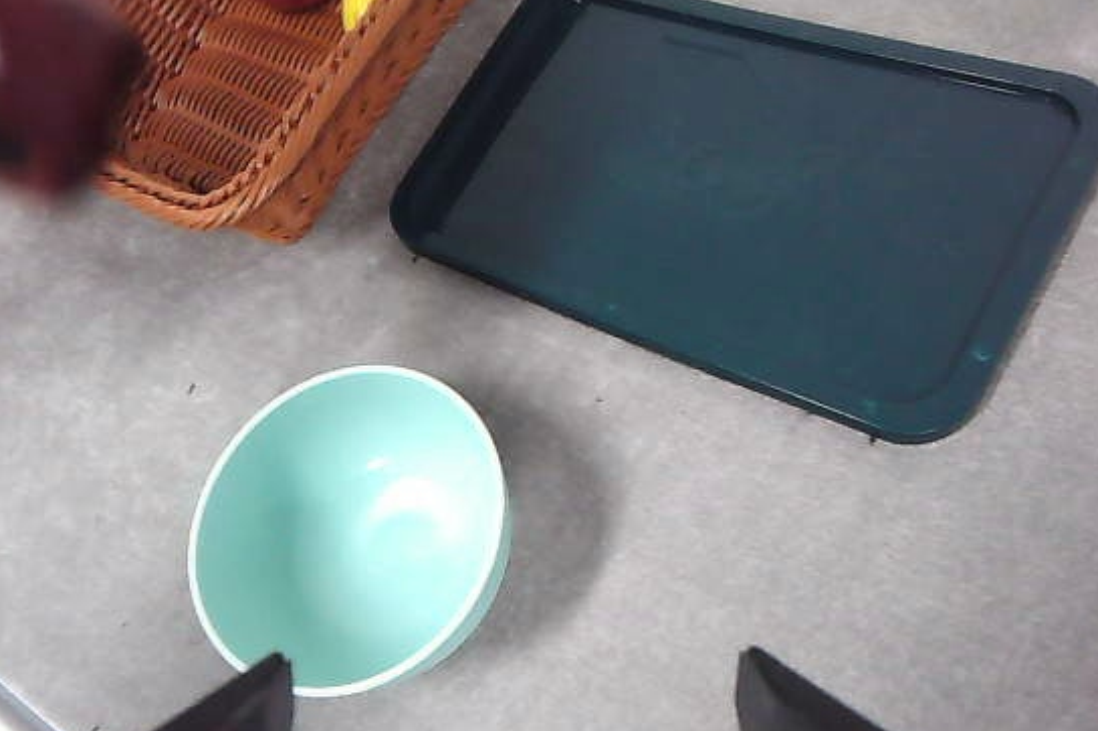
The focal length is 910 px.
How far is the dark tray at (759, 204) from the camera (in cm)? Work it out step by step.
Real span ≈ 26.9 cm
Edges: (481, 63), (1045, 284)
Span in the image = √((1045 - 481)² + (284 - 63)²) = 606 px
Distance from the camera = focal length · real span / span in the image = 910 · 26.9 / 606 = 40.4 cm
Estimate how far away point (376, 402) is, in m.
0.347
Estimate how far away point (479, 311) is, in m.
0.399
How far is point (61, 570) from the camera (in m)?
0.414
